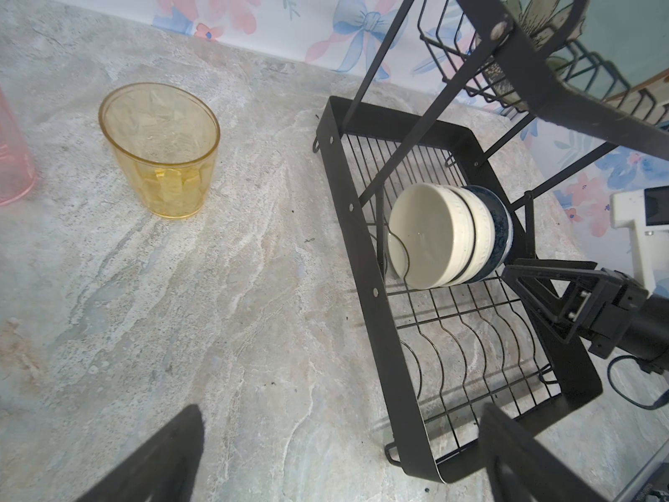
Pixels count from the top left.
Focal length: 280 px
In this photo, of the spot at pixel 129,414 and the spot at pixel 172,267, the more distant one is the spot at pixel 172,267.
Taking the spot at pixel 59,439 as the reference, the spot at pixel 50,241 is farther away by 0.049m.
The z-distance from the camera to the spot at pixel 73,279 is 0.241m.
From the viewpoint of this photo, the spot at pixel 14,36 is 0.316m away.
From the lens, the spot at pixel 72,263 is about 0.246m away.
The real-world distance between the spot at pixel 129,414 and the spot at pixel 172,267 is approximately 0.118m.
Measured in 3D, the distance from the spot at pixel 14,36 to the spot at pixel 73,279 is 0.278m.
